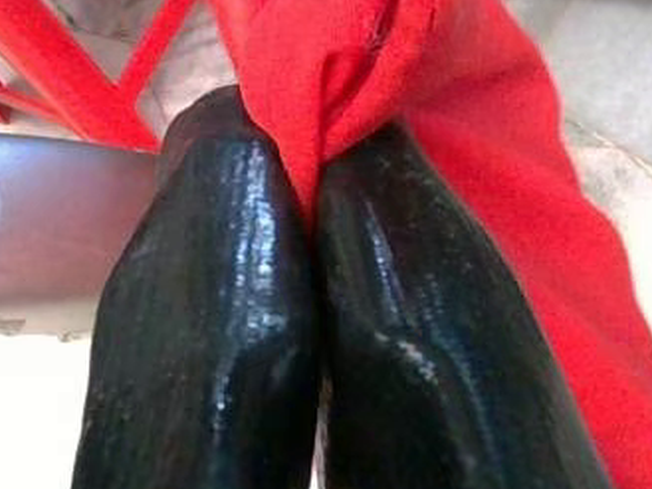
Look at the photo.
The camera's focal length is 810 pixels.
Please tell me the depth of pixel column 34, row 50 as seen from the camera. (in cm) Looks like 85.4 centimetres.
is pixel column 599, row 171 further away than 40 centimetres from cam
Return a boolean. true
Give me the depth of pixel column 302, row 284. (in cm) It's about 6.1 centimetres away.
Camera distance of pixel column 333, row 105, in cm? Estimated at 6.7 centimetres.
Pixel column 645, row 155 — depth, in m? Its depth is about 0.941 metres.
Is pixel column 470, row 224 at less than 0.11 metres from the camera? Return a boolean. true
